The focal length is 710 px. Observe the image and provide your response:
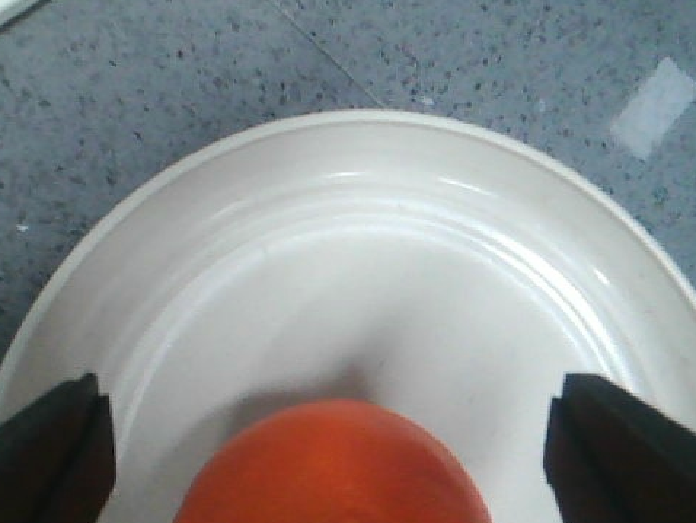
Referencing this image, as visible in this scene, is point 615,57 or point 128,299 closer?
point 128,299

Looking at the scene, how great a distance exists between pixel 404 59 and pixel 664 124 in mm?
96

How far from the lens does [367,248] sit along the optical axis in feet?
0.684

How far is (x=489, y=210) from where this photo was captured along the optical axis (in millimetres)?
213

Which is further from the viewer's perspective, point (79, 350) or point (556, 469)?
point (79, 350)

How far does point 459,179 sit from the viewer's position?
209mm

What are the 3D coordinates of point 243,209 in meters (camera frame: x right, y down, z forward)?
(-0.028, -0.014, 0.193)

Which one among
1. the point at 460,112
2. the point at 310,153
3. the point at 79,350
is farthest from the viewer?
the point at 460,112

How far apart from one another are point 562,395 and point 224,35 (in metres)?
0.156

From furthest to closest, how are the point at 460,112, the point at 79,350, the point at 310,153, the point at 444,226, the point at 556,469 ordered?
1. the point at 460,112
2. the point at 444,226
3. the point at 310,153
4. the point at 79,350
5. the point at 556,469

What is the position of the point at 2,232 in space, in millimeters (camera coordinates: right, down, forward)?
(-91, -8, 187)

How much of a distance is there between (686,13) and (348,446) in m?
0.218

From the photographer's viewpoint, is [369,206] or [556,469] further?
[369,206]

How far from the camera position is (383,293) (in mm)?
209

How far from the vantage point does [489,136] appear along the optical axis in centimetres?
20.0

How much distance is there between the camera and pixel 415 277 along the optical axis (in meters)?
0.212

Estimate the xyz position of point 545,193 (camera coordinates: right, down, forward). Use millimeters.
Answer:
(57, -20, 208)

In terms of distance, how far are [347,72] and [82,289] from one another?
0.359 feet

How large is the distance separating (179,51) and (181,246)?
2.58 inches

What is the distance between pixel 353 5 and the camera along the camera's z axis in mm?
233

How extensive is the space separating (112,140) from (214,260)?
4.6cm

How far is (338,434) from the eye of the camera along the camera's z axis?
147 mm

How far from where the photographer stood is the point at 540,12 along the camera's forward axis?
0.252 metres
